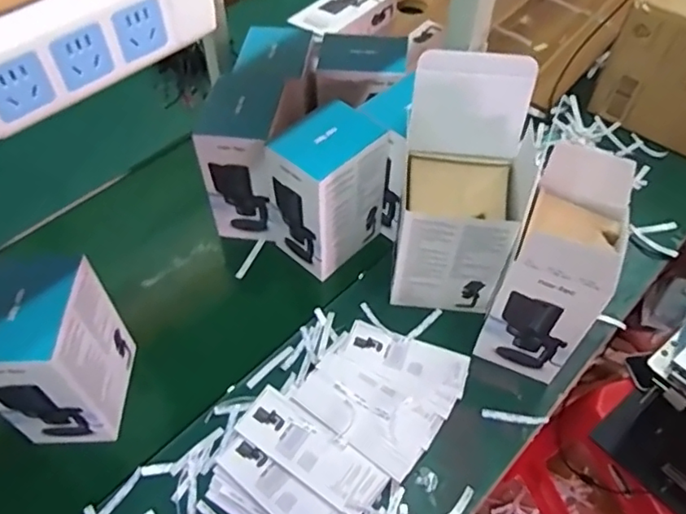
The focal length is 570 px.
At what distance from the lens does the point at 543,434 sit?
144.8 cm

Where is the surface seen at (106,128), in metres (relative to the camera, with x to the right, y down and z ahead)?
(-0.536, -0.292, 1.260)

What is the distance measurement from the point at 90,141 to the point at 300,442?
34.96 inches

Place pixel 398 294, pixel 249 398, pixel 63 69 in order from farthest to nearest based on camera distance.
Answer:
1. pixel 398 294
2. pixel 249 398
3. pixel 63 69

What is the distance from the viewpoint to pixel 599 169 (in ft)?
2.346

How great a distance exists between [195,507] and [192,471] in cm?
4.6

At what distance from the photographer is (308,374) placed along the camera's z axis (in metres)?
0.809

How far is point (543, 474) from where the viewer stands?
1.368 meters

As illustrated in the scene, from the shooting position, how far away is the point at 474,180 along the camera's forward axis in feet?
2.581

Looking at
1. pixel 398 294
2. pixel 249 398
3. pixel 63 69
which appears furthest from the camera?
pixel 398 294

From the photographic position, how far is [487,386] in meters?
0.830

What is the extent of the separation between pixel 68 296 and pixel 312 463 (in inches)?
14.33

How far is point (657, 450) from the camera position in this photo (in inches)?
38.77

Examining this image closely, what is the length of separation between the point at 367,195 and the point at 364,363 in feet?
0.863

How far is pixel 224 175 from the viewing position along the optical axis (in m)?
0.898

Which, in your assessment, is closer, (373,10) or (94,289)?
(94,289)

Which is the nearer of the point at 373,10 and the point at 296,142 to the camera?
the point at 296,142

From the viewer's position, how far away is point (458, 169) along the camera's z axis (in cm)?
78.8

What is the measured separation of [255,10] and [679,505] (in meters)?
1.564

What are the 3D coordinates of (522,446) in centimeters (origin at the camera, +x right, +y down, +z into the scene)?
(24.2, 25.7, 77.5)

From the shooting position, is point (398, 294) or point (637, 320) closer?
point (398, 294)

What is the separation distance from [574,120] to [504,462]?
74.9cm

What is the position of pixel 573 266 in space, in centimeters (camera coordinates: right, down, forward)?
(25.9, 1.1, 64.5)
